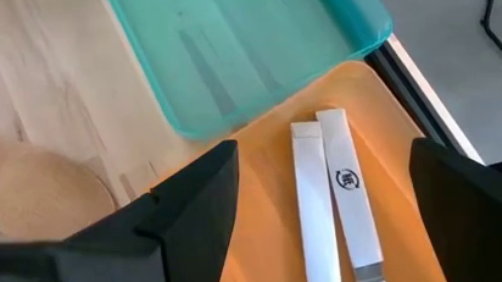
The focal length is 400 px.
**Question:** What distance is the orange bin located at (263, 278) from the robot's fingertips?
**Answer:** 9 in.

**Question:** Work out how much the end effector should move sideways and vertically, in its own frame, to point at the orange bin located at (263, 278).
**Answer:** Left 1 in, down 7 in.

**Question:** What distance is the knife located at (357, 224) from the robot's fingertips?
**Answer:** 9 in.

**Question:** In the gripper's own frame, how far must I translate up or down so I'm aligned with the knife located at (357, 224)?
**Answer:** Down 6 in.

